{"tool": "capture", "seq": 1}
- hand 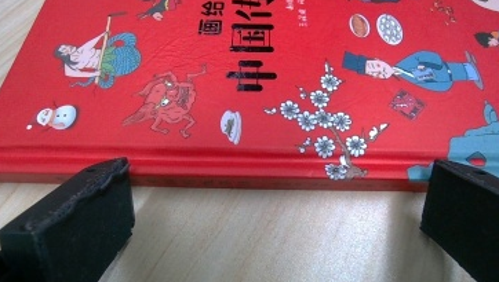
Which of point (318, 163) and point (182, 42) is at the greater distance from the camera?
point (182, 42)

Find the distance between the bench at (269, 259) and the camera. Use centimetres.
9.1

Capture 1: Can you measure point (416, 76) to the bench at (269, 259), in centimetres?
7.8

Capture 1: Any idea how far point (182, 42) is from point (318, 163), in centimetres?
6.4

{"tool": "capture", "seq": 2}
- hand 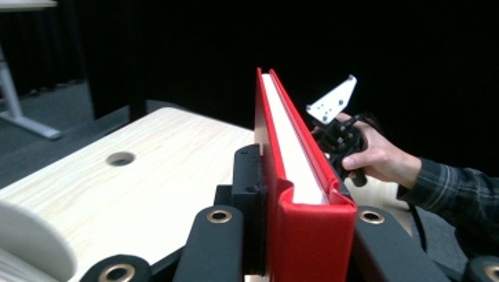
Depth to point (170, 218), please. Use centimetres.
44.3

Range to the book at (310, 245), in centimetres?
5.5

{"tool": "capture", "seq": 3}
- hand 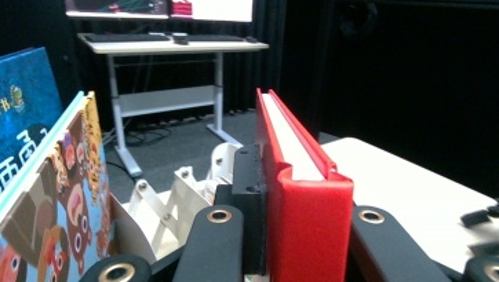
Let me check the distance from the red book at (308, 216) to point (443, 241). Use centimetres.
55.0

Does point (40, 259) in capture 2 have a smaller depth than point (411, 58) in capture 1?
no

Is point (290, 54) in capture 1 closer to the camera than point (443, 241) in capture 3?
yes

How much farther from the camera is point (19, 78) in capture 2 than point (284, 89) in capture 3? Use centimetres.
37.6

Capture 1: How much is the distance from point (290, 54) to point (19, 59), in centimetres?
9.5

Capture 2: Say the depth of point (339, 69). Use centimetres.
132.6

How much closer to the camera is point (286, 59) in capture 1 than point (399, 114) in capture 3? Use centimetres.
148.5

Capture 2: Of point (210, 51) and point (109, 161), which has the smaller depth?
point (109, 161)

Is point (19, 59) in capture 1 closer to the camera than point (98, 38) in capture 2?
yes

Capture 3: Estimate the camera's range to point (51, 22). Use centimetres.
124.3

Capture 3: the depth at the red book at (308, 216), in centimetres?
5.5

